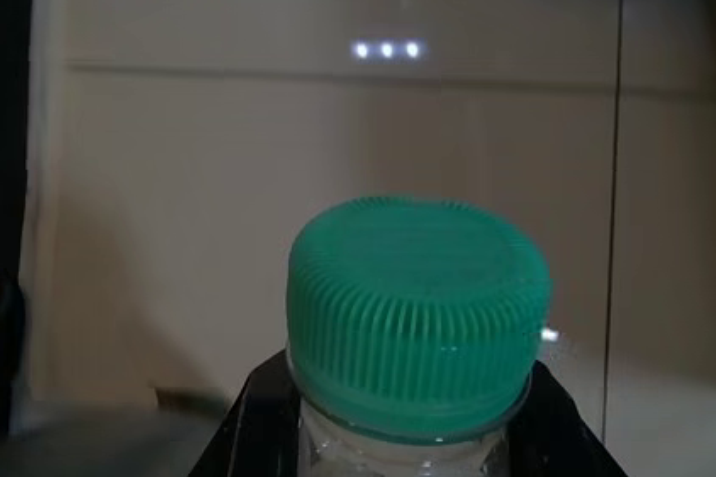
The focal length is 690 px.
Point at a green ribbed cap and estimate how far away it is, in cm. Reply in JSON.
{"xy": [421, 297], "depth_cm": 6.6}
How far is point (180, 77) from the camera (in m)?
0.707
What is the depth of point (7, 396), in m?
0.671
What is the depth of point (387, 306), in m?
0.066
